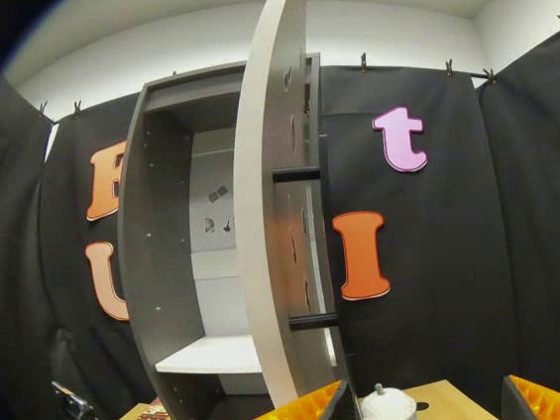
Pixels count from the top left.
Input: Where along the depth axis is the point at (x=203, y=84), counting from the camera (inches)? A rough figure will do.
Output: 28
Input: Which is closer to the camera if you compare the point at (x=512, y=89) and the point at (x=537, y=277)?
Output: point at (x=537, y=277)
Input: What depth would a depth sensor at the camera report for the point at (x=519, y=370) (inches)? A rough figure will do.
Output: 30
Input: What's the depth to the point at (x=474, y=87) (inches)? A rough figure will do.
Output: 45
